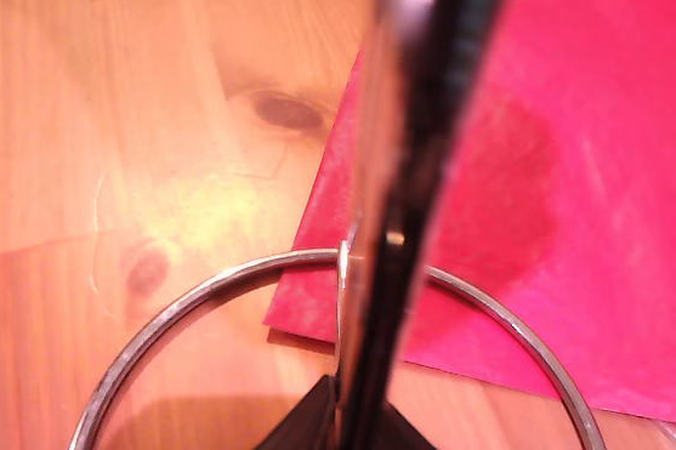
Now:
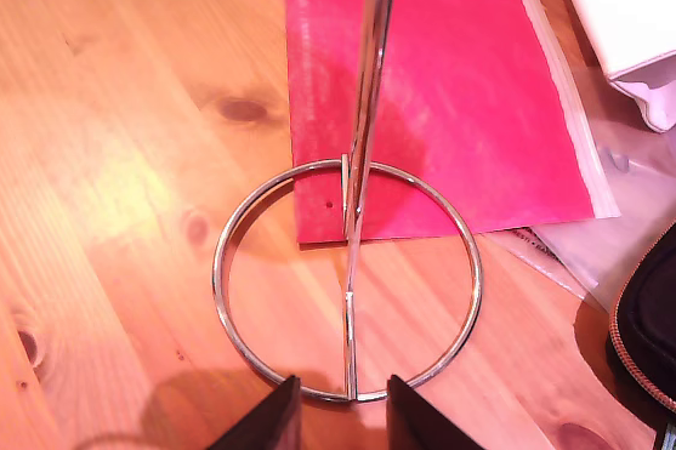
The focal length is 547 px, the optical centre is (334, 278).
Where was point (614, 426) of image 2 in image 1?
out of view
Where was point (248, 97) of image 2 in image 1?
[302, 97]
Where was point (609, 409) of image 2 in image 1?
out of view
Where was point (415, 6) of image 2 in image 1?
[586, 28]
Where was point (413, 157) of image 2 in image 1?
[543, 241]
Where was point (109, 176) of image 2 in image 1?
[56, 160]
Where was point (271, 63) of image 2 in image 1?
[351, 61]
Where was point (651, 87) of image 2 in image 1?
out of view
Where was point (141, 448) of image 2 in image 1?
out of view
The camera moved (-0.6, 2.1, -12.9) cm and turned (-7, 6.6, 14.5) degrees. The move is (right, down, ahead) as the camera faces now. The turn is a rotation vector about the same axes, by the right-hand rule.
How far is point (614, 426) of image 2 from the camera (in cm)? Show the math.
Match in image 1: out of view, so can't triangulate
Estimated depth: about 24.8 cm
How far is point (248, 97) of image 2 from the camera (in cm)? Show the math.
Match in image 1: (302, 97)
Lens distortion: small
With the camera's turn undone = (302, 97) rotated by (7, -6.6, -14.5) degrees = (179, 39)
Disparity in x = 179 - 248 = -69 px
Pixels from centre = 179 - 334 = -155 px
Depth = (focal length * move right - pixels from centre * move ahead) / disparity = (547 * (-0.6) - (-155) * (-12.9)) / (-69) = (-328.2 - 1999.5) / (-69) = -2327.7 / (-69) = 33.7 cm
